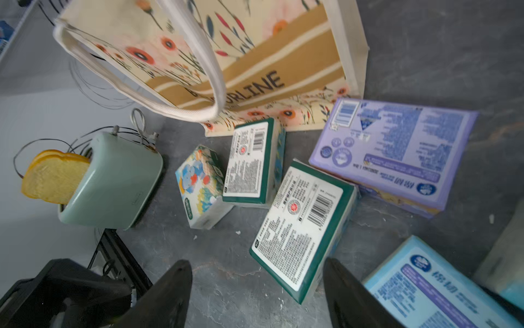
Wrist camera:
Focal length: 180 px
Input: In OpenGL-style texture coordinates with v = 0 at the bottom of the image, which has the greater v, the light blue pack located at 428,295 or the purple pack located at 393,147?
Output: The purple pack
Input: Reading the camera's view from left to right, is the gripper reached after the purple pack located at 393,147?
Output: No
